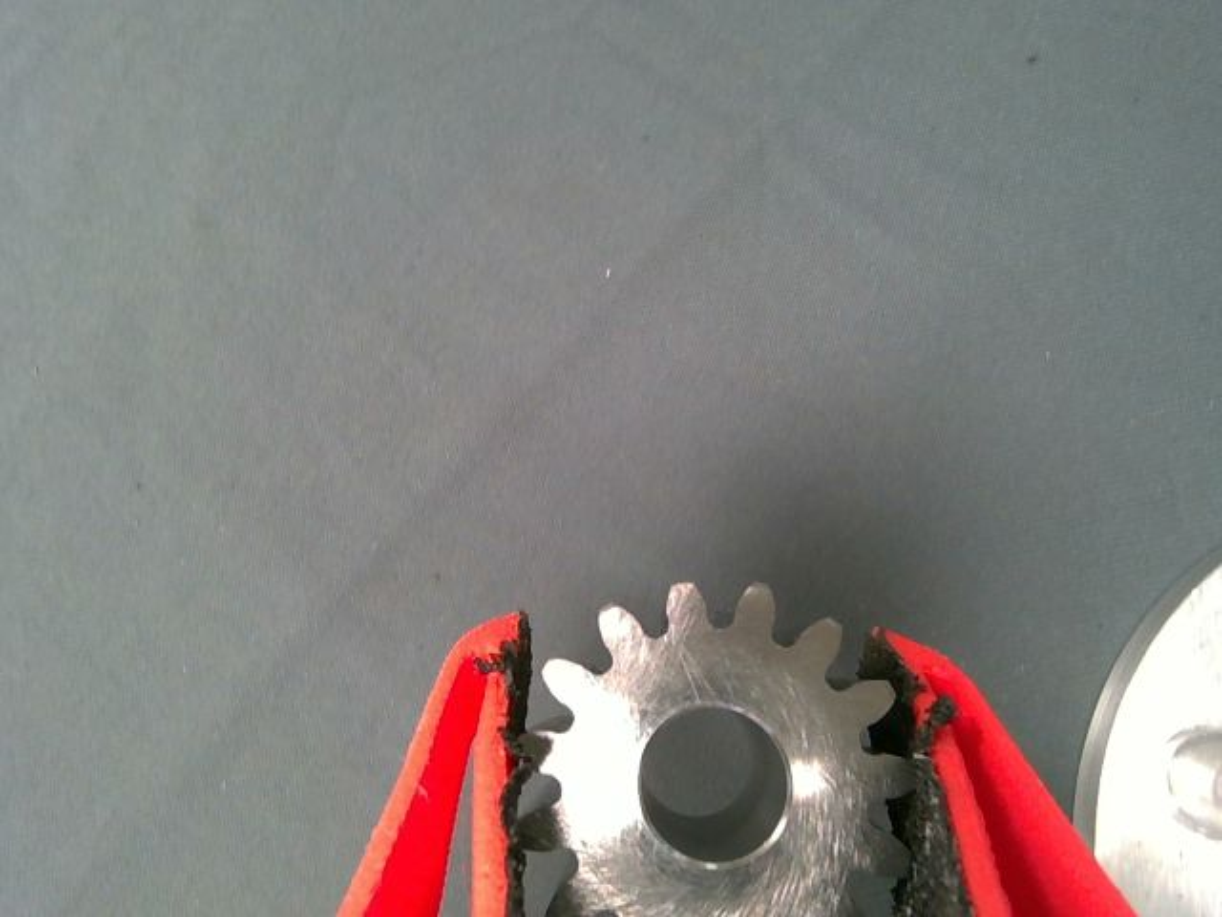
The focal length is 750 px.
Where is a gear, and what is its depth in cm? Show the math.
Location: (638, 868)
Opposite edges: (545, 750), (863, 750)
Apparent size = 863 - 545 = 318 px
Physical size ≈ 3.3 cm
Distance from the camera = focal length · physical size / apparent size = 750 · 3.3 / 318 = 7.8 cm
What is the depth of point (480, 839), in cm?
6.9
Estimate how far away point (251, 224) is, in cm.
16.3
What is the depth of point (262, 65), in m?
0.172
